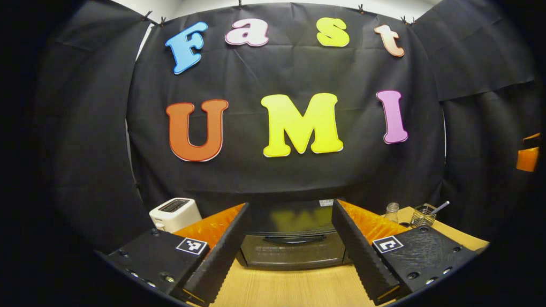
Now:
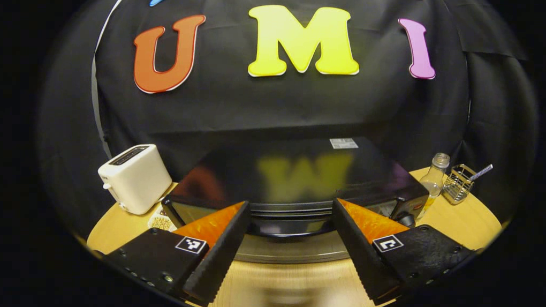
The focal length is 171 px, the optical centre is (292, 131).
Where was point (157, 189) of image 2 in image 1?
hidden
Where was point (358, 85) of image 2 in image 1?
[342, 159]
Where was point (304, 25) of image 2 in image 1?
[302, 114]
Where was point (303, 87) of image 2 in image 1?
[302, 163]
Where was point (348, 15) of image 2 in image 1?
[335, 99]
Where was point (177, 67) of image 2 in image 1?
[209, 144]
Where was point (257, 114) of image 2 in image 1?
[270, 183]
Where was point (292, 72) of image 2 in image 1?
[294, 153]
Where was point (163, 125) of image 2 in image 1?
[198, 185]
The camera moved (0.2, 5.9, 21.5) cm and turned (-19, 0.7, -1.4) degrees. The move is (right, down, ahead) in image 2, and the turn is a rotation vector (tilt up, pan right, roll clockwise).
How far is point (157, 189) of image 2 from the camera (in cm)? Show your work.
Match in image 1: hidden, so can't triangulate
Estimated depth ≈ 33.4 cm
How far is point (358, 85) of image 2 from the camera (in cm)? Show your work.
Match in image 1: (342, 159)
Lens distortion: too large to triangulate
Estimated depth ≈ 46.8 cm
